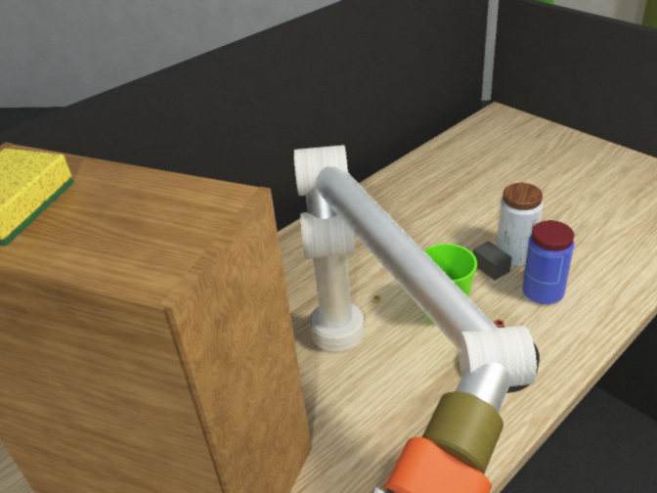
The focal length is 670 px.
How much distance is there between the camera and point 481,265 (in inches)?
44.55

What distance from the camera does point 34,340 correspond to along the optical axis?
2.043ft

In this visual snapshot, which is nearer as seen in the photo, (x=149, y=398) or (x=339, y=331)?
(x=149, y=398)

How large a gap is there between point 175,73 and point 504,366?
0.671 m

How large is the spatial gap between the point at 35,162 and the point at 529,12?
1147mm

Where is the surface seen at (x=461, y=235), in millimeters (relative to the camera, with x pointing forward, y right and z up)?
(1219, 246, 21)

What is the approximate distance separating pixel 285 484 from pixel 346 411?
0.485 feet

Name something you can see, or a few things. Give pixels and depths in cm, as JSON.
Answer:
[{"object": "jar", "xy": [547, 261], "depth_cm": 100.2}, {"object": "sponge", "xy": [2, 197], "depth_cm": 59.5}, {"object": "block", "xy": [492, 260], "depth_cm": 110.6}]

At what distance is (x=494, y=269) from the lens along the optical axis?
3.624 feet

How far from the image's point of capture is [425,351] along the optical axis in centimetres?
100.6

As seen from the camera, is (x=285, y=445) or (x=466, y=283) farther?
(x=466, y=283)

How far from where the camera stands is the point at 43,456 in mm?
790

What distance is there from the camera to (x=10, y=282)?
1.885 ft

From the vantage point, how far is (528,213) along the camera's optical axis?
106.4 centimetres

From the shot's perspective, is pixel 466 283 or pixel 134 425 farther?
pixel 466 283

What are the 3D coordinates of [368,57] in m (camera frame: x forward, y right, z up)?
(1.318, 0.079, 0.374)

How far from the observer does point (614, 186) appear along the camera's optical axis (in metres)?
1.302

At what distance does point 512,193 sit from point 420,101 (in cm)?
49.1
